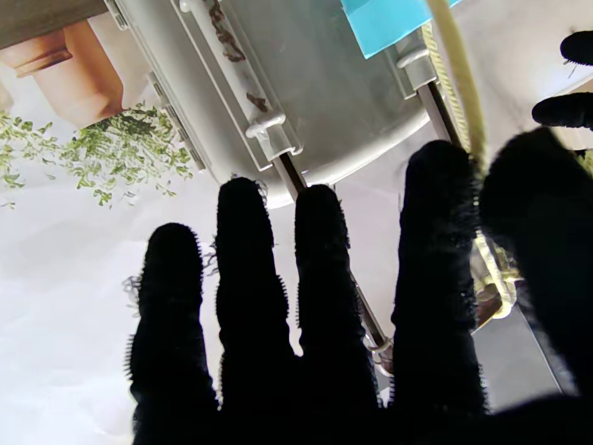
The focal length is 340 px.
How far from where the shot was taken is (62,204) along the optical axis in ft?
1.329

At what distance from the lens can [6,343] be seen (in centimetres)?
37.4

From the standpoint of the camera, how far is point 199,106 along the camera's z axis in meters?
0.203

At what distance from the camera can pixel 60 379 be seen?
387 millimetres

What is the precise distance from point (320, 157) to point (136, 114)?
0.981 feet

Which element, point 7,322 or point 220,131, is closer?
point 220,131

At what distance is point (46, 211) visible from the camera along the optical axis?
40.1 cm

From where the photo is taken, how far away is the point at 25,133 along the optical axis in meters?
0.401

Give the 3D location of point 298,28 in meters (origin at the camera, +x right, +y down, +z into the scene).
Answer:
(0.002, -0.120, 0.210)

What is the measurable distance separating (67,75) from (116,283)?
0.255 meters

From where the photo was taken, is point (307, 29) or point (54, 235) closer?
point (307, 29)

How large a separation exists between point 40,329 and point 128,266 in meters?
0.113

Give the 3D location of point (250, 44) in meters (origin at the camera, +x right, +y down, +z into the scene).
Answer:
(-0.027, -0.105, 0.200)

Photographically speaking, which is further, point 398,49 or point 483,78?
point 483,78

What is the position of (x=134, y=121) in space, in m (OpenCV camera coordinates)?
(-0.197, -0.123, 0.419)

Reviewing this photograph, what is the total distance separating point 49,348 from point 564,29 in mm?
850

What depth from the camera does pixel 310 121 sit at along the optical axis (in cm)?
22.2

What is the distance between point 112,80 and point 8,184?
0.170 m

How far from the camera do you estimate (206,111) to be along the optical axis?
0.667 ft

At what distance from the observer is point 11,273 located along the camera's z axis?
1.256 feet

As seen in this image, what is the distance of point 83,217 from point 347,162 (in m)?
0.340
